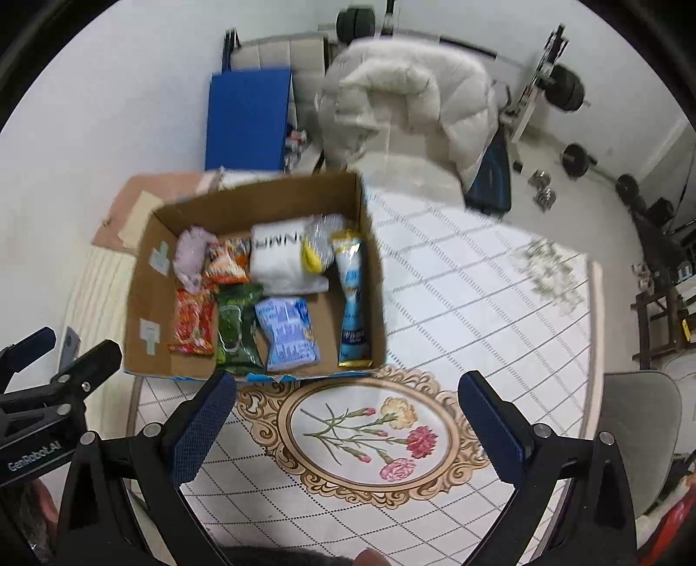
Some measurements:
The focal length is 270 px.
How far off is the white diamond-pattern cloth at (457, 279) from whoever took this picture in centimeters? Round it.
39cm

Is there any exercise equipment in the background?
Yes, there is.

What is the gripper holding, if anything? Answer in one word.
Nothing

Camera-to-green pack at (235, 331) range in centimeters? Round it.
33cm

depth from camera for the flower medallion at (370, 431)
Give it in centimeters. Round it.
33cm

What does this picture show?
An open cardboard box of colourful packages sits on a table with a patterned white cloth, seen from above a two-jawed gripper, with a puffy white jacket on a chair and weights behind.

Could you work out the distance between point (460, 484) and the long light-blue pouch at (355, 301) in centimeters? Round it.
31cm

